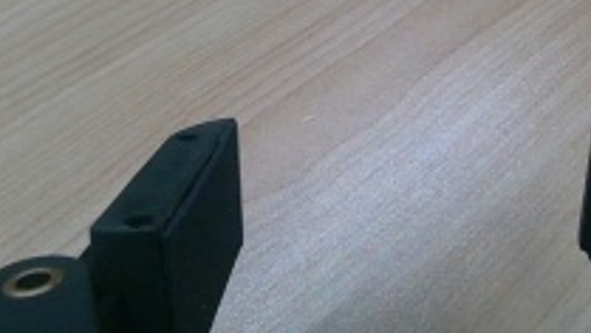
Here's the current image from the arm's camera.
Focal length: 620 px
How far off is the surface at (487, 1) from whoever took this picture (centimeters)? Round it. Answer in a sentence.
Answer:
The depth of the surface at (487, 1) is 18 centimeters.
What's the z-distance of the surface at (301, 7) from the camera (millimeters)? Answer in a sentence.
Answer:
The distance from the camera to the surface at (301, 7) is 182 millimeters.
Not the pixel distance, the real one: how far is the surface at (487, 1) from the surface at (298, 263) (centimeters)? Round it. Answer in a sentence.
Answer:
The direct distance between the surface at (487, 1) and the surface at (298, 263) works out to 10 centimeters.
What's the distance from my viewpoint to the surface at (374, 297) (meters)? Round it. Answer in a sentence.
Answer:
The camera sees the surface at (374, 297) at a depth of 0.13 meters.
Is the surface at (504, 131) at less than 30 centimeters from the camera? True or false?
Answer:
True.
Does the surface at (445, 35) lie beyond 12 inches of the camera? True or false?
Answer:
False.
